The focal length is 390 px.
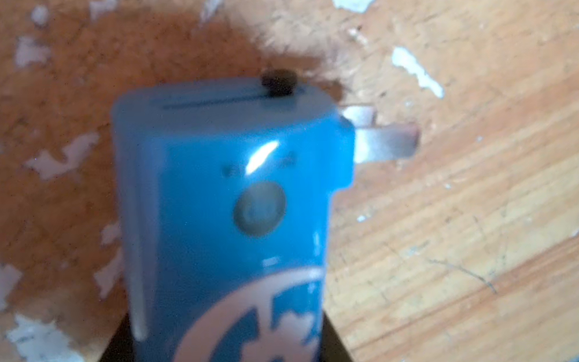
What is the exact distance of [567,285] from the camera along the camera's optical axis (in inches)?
6.60

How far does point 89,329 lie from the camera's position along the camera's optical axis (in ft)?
0.306

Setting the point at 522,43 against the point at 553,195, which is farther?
the point at 553,195

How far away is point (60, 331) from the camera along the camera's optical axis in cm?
9.0

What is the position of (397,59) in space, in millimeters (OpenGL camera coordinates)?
(24, 26, -90)

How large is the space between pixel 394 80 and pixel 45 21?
74mm

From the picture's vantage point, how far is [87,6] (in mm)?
59

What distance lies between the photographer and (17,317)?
8.4cm

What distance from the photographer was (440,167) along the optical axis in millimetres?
113

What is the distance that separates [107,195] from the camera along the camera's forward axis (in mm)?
78

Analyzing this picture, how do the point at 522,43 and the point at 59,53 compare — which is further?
the point at 522,43

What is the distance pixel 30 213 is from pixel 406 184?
9.1 centimetres

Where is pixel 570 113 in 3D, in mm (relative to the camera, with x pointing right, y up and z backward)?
(78, 19, -123)

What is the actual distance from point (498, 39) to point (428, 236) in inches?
2.12

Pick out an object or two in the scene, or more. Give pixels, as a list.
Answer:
- blue flashlight [228, 251]

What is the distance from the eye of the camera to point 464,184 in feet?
0.392

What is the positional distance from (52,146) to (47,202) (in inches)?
0.47
